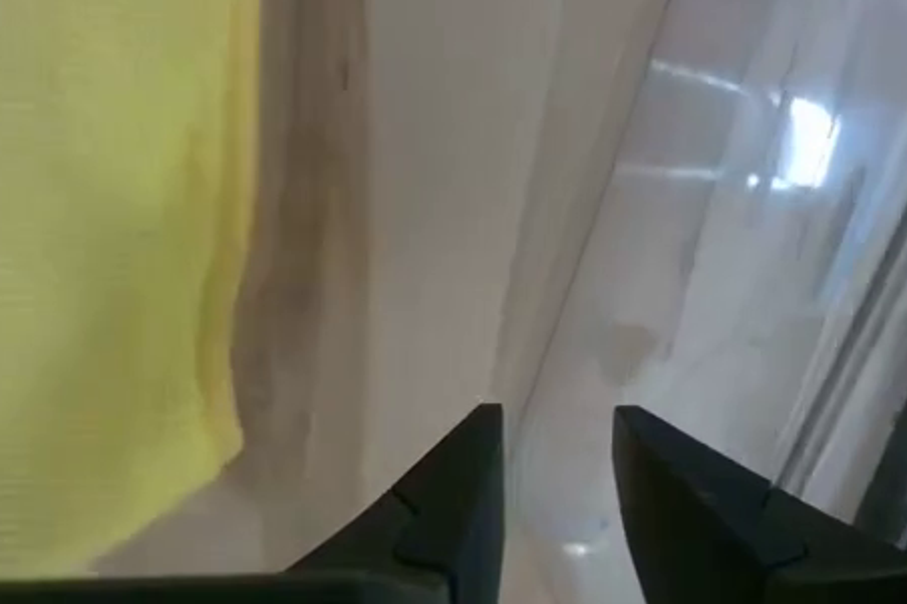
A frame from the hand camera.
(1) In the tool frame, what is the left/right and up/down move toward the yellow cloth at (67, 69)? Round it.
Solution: left 8 cm and up 6 cm
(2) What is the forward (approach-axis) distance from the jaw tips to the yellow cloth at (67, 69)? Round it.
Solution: approximately 2 cm
